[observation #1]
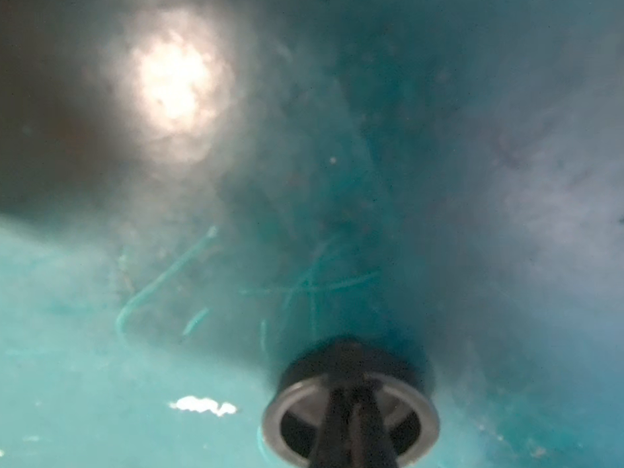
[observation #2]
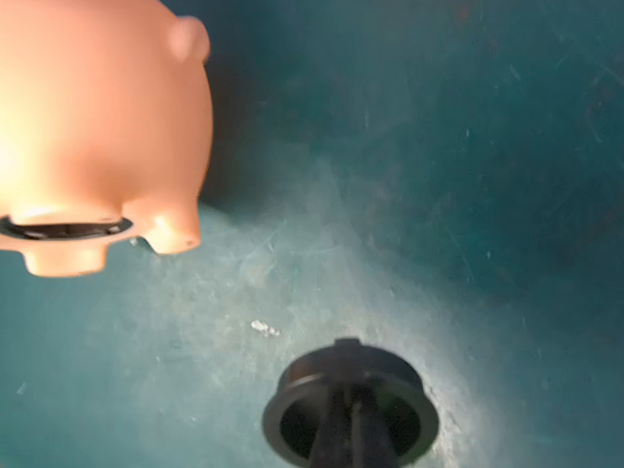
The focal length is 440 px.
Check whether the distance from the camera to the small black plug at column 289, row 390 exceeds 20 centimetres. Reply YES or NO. NO
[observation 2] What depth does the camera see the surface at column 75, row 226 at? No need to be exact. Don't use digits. eighteen centimetres
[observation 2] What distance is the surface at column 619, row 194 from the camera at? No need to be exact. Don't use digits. eighteen centimetres
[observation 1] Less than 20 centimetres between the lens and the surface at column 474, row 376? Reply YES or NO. YES
